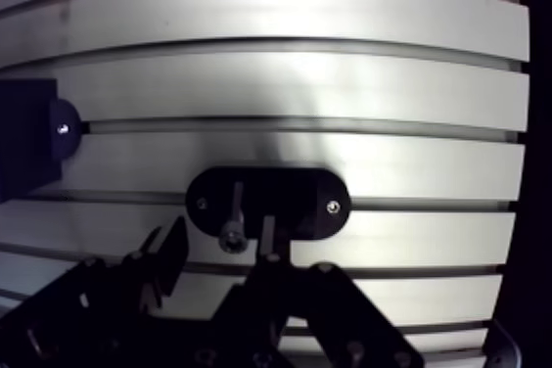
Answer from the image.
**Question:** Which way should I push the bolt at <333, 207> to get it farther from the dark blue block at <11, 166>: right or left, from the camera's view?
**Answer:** right

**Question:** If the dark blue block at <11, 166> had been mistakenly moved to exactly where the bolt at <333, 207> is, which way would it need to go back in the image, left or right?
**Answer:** left

